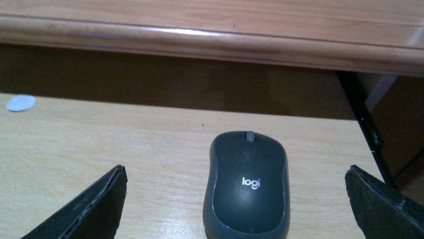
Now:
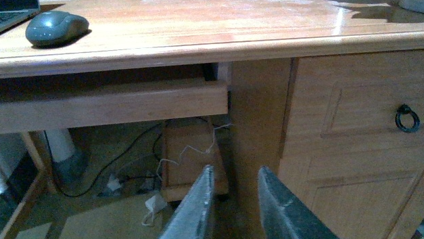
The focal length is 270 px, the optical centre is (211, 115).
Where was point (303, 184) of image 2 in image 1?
hidden
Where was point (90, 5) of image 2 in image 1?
out of view
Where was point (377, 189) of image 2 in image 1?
out of view
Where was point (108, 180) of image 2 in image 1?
hidden
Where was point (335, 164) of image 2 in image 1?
out of view
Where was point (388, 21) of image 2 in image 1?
out of view
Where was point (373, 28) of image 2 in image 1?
out of view
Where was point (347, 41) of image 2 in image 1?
out of view
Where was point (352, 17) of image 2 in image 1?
out of view
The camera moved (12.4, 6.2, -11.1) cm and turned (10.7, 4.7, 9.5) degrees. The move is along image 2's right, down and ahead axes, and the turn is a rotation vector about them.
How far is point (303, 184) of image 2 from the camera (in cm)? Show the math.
In image 1: hidden, so can't triangulate
Depth by eye ~ 51.7 cm
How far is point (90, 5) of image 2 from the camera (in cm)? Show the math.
In image 1: out of view, so can't triangulate
Depth by eye ~ 60.4 cm
